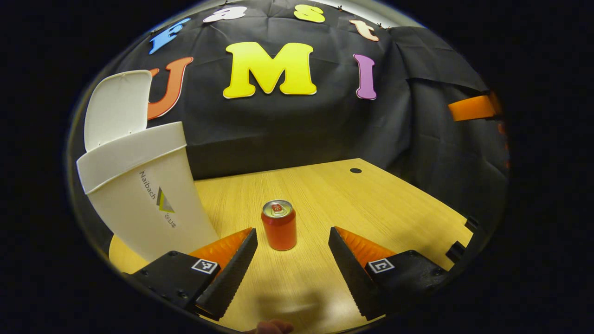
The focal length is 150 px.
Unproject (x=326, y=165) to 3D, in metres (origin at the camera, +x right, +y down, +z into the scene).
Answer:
(0.130, -0.025, 0.623)

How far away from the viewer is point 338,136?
59.7 cm

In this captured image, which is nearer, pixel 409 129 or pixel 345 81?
pixel 345 81

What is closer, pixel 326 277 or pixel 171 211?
pixel 171 211

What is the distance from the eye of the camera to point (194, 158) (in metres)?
0.45

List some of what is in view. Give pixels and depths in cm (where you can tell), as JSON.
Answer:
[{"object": "red pop can", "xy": [279, 225], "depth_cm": 20.7}, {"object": "wooden desktop", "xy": [371, 199], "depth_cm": 37.8}, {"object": "white bin", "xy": [139, 195]}]

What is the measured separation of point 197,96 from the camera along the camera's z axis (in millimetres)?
361

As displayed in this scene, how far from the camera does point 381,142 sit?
2.231ft

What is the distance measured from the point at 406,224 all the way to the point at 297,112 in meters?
0.52

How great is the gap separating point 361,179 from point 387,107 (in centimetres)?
48.5

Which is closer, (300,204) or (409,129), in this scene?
(300,204)

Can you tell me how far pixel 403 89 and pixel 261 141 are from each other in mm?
808

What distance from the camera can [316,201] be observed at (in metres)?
0.39

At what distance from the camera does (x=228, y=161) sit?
50.7cm

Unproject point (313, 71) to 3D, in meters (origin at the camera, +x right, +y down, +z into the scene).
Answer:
(0.065, -0.430, 0.445)

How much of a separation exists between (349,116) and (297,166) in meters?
0.33

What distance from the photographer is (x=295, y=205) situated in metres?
0.38

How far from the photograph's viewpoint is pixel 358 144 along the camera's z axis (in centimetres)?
65.6
